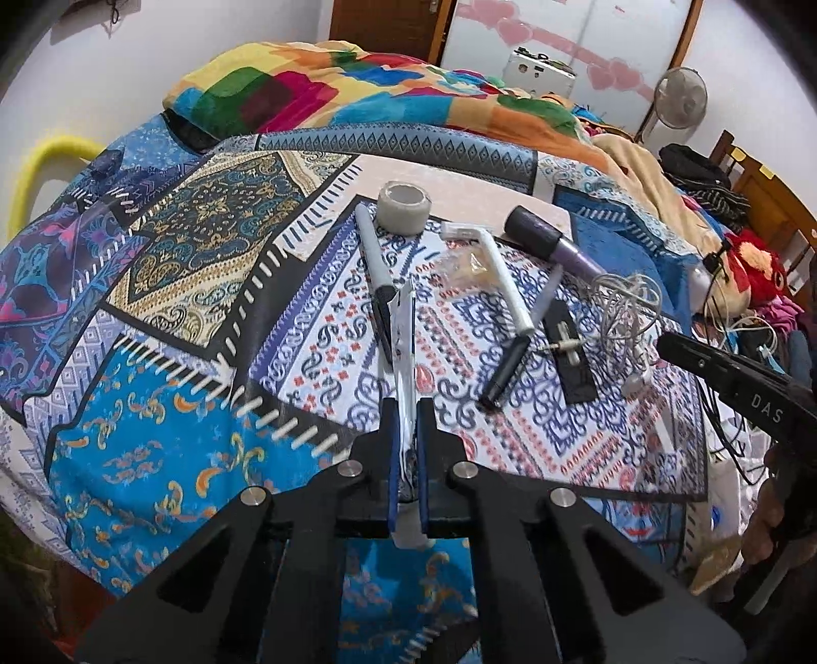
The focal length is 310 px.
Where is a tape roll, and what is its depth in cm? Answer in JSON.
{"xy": [403, 208], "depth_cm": 18.9}
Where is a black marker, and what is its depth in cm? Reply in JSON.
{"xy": [376, 275], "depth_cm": 17.4}
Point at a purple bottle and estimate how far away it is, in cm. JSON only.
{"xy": [552, 239], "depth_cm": 19.9}
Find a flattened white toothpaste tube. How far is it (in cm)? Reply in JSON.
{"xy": [405, 332], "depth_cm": 14.3}
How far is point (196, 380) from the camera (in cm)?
12.7
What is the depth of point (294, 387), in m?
0.135
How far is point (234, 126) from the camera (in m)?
0.367
